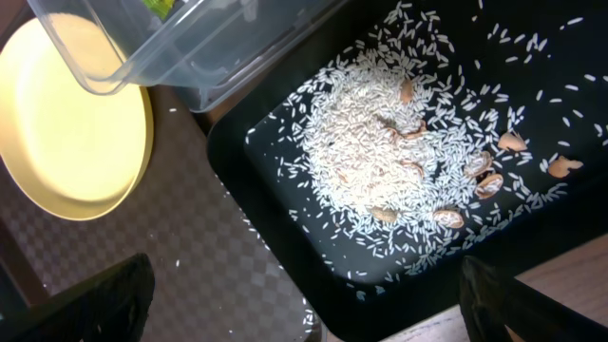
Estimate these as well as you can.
[request] Tell me the sideways offset of the black tray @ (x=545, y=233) relative to the end effector. Use m.
[reply] right: 0.149
[request] Project the fingertip-to-black tray vector onto the approach axis: how long is it, in m? Digits only.
[reply] 0.083
